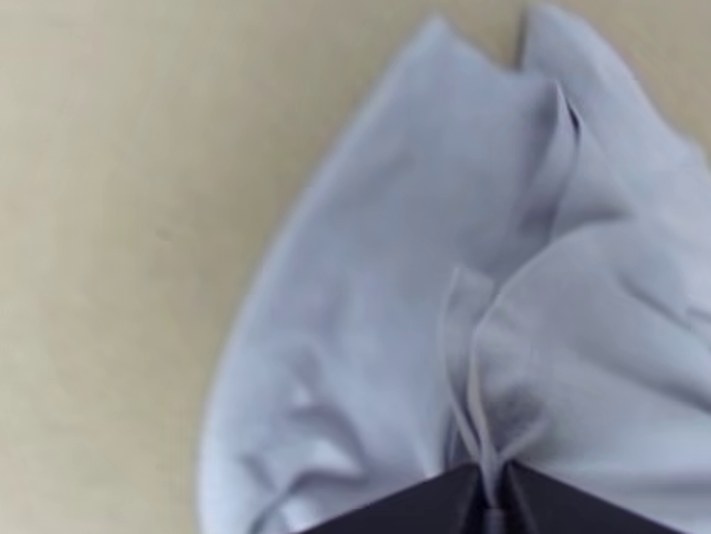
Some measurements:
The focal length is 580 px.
The distance from the camera to the spot at (362,79) is 23.8 cm.
Seen from the camera, the t-shirt located at (633,352) lies at a depth of 20.2 cm.
The z-distance from the camera to the spot at (96,300) is 17.7 cm.
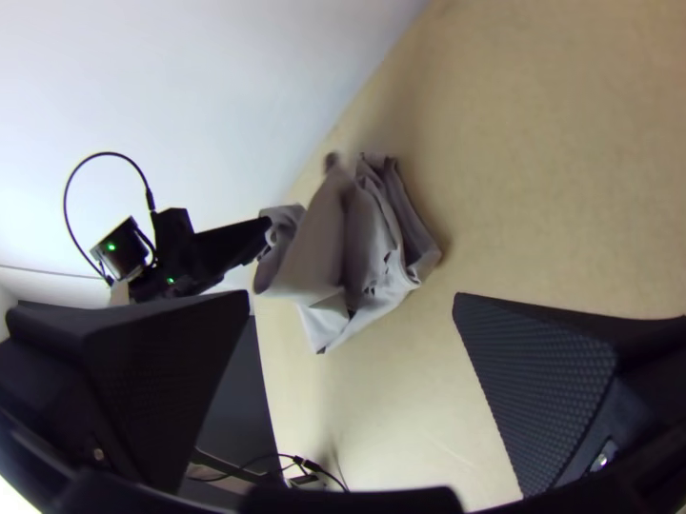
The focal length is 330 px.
The distance from the camera to the t-shirt located at (325,238) is 42.8 cm.
Seen from the camera, the spot at (350,108) lies at a depth of 51.8 cm.
The z-distance from the camera to the spot at (257,80) is 46.3 cm.
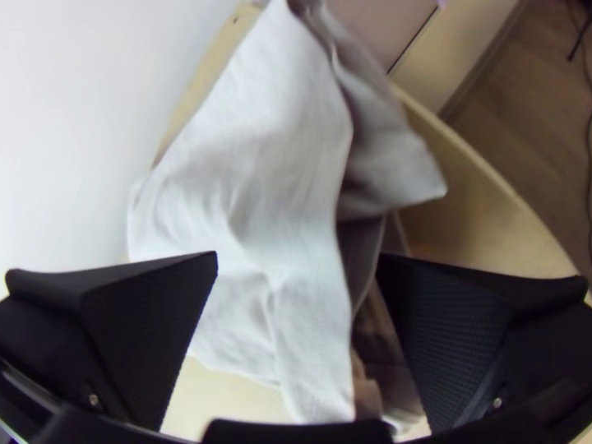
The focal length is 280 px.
The distance from the camera to the spot at (85,230) is 38.4 cm.
Seen from the camera, the spot at (90,171) lies at a depth of 31.7 cm.
The z-distance from the camera to the spot at (166,42) is 24.8 cm.
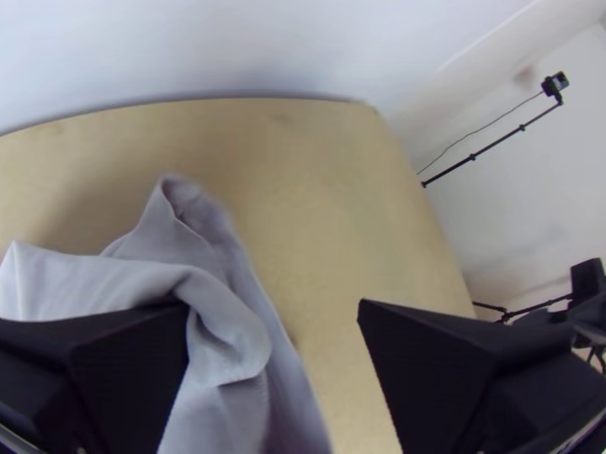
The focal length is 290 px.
The distance from the camera to the spot at (247,271) is 27.8 cm.
Seen from the camera, the spot at (123,182) lies at a depth of 23.5 cm.
The z-distance from the camera to the spot at (319,334) is 30.6 cm.
